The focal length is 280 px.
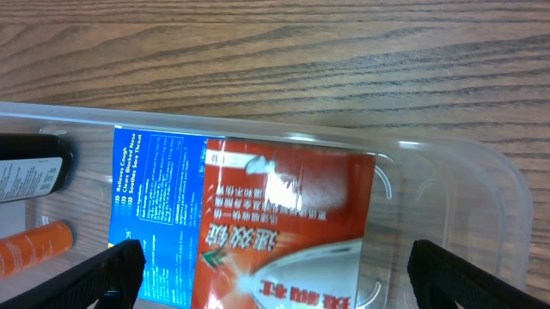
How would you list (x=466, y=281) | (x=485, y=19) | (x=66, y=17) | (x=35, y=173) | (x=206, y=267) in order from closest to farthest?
(x=466, y=281), (x=206, y=267), (x=485, y=19), (x=35, y=173), (x=66, y=17)

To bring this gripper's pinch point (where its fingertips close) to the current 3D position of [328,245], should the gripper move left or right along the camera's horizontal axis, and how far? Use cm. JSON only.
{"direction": "right", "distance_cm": 2.3}

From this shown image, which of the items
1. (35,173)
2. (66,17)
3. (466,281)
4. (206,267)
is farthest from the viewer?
(66,17)

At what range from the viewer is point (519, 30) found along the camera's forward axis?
0.154m

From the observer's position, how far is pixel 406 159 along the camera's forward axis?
0.172 m

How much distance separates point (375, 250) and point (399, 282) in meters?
0.025

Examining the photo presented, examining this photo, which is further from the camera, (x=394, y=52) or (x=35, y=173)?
(x=35, y=173)

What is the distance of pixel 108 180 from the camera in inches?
8.99

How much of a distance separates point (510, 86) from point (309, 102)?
114mm

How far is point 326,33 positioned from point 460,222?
0.471 ft

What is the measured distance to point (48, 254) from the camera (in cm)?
22.0

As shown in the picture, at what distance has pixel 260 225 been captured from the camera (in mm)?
116

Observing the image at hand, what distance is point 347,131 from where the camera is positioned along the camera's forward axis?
180mm

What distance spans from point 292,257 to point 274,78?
121mm

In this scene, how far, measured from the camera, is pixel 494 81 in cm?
15.8

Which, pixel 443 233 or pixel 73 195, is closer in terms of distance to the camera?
pixel 443 233

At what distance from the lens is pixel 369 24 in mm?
173

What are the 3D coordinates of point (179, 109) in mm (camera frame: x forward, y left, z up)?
(209, 70, 33)

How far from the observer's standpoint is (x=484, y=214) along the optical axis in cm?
16.3

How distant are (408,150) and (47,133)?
290 millimetres

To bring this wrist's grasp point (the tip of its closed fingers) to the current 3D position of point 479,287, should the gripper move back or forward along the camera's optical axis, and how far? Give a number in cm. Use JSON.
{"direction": "back", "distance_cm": 3.4}

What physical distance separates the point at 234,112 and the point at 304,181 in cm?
10.2

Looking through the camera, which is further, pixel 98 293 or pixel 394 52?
pixel 394 52

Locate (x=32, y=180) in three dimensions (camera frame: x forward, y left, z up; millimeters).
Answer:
(205, 179, -20)

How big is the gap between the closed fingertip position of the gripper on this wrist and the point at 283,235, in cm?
2.1

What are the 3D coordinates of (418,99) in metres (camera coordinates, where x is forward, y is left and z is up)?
(0.169, -0.089, 0.033)

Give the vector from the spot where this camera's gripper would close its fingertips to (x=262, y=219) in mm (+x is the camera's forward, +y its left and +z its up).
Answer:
(21, 4, 7)
